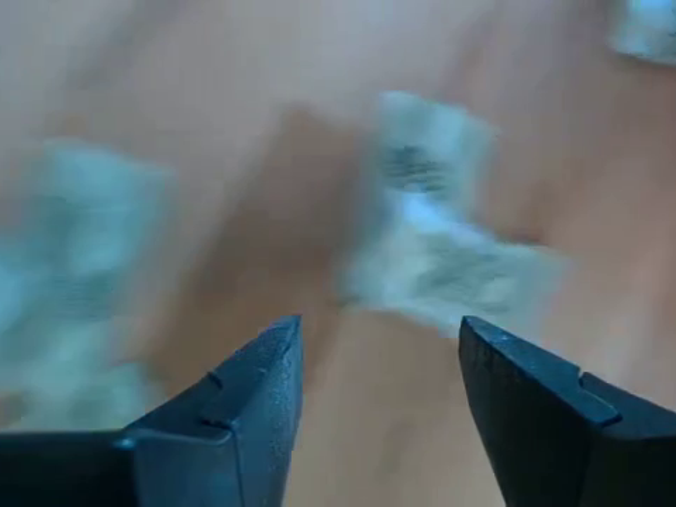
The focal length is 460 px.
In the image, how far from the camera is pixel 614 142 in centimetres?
15.3

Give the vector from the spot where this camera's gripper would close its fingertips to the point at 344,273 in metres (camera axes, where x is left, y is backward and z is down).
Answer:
(0.010, -0.024, -0.013)

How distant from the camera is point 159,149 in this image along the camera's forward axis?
0.412 feet

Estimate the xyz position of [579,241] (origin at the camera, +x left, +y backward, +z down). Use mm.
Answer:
(-79, -148, -4)

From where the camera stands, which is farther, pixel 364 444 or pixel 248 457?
pixel 364 444

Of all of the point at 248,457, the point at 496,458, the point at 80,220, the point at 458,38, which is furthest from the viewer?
the point at 458,38

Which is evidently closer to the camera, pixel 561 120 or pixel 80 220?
pixel 80 220

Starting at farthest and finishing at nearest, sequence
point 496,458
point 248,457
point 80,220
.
point 80,220, point 496,458, point 248,457

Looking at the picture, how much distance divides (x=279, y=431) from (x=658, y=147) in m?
0.16

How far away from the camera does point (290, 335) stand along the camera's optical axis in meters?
0.10

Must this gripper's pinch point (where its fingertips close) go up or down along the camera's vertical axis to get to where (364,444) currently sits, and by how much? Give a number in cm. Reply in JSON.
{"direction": "down", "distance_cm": 3.6}

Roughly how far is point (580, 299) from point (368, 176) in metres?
0.08

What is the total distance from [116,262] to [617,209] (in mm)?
156

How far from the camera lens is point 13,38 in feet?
0.40

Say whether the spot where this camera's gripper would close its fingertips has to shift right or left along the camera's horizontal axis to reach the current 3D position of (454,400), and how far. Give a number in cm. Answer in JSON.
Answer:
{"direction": "right", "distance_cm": 2.3}

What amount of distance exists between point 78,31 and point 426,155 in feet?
0.34

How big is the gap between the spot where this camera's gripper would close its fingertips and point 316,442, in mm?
43

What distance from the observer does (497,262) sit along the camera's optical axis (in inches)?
5.54

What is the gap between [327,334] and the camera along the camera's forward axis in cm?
13.1

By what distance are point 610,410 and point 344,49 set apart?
0.12m

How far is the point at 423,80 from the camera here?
0.14 m

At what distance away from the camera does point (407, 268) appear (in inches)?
5.24

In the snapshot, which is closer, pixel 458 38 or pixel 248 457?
pixel 248 457

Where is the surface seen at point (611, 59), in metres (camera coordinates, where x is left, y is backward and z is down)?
(-0.093, -0.154, -0.066)

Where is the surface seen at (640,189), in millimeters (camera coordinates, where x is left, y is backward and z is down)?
(-103, -154, -22)

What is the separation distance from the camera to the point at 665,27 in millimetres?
155

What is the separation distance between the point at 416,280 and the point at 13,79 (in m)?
0.12
